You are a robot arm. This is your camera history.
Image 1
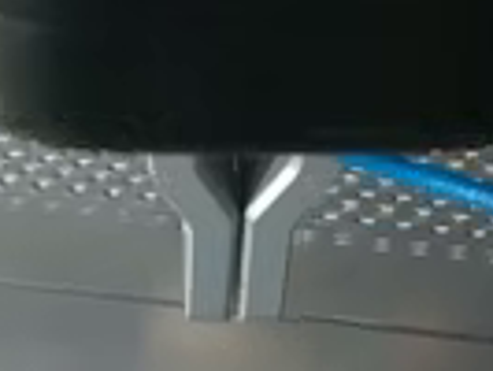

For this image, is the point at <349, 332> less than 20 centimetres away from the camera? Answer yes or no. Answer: No
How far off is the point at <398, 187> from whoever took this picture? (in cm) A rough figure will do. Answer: 64 centimetres
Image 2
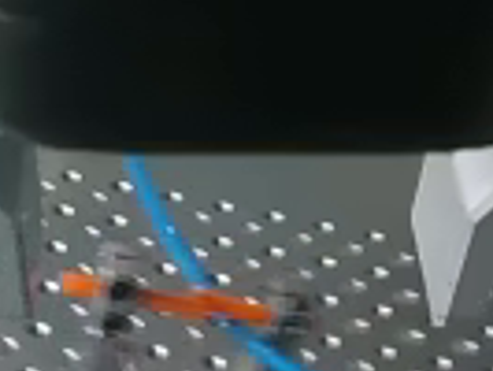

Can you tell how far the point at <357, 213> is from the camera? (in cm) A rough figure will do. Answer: 45 centimetres
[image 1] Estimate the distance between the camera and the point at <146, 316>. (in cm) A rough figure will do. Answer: 56 centimetres
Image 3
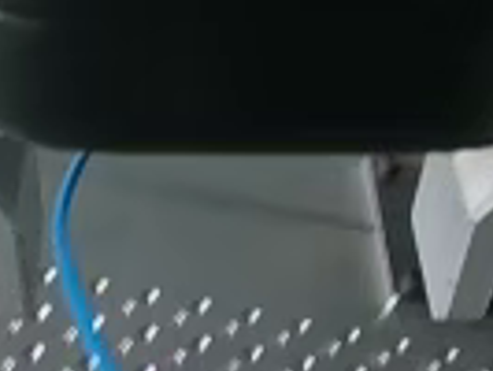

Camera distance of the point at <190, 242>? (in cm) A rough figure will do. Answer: 45 centimetres
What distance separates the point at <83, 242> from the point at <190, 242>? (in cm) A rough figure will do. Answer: 5 centimetres
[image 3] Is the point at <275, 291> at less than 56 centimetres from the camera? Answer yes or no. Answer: Yes
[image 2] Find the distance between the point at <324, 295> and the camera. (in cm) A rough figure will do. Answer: 41 centimetres
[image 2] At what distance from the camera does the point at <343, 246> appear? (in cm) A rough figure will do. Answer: 43 centimetres
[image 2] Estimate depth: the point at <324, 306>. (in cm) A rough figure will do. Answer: 41 centimetres
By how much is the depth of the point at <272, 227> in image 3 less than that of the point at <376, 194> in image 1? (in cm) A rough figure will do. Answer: 16 centimetres
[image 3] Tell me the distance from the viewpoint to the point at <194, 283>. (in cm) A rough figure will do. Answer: 43 centimetres
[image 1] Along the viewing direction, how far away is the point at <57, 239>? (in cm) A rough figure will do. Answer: 59 centimetres
